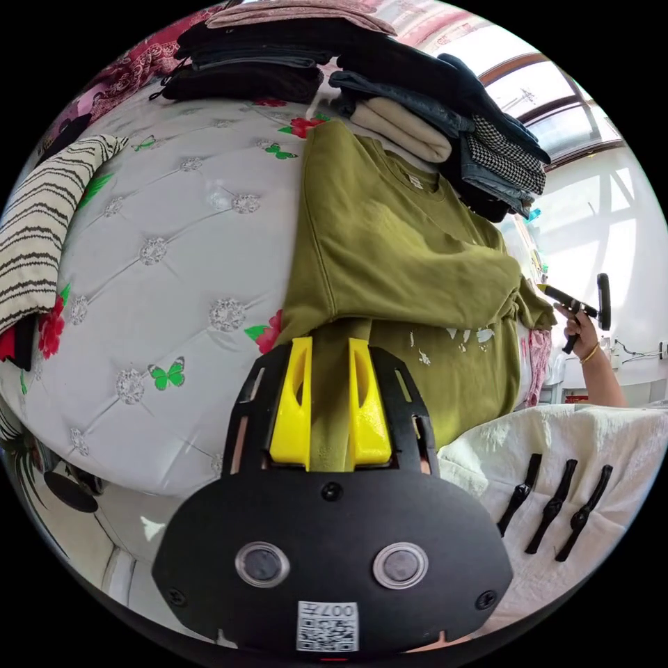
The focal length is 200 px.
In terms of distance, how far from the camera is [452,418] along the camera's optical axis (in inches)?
9.08

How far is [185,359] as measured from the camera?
0.131 m

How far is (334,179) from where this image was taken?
17.5cm

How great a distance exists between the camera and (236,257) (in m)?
0.158

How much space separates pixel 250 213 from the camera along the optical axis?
0.168m

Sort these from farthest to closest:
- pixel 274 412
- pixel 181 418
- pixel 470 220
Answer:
pixel 470 220 → pixel 181 418 → pixel 274 412

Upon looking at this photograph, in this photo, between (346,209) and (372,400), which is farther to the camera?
(346,209)

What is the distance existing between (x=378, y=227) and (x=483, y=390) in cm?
30.9

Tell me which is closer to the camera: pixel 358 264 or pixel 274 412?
pixel 274 412

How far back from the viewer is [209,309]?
145 millimetres

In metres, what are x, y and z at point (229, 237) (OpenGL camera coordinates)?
(-0.103, 0.098, -0.157)

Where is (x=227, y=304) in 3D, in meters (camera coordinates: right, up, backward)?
(-0.094, 0.030, -0.152)

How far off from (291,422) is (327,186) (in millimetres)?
222

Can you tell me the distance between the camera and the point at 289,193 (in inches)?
7.40

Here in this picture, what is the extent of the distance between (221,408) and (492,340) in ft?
1.439

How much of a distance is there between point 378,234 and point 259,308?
14.7cm

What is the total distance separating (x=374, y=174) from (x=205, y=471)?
0.402 m

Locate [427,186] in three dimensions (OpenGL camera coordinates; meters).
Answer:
(0.190, 0.318, -0.306)

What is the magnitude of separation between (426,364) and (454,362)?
6.5 cm

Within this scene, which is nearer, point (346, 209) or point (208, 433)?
point (208, 433)

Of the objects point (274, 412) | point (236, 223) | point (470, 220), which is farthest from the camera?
point (470, 220)

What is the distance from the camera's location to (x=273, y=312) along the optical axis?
16.8 cm

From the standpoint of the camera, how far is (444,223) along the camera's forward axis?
0.302m
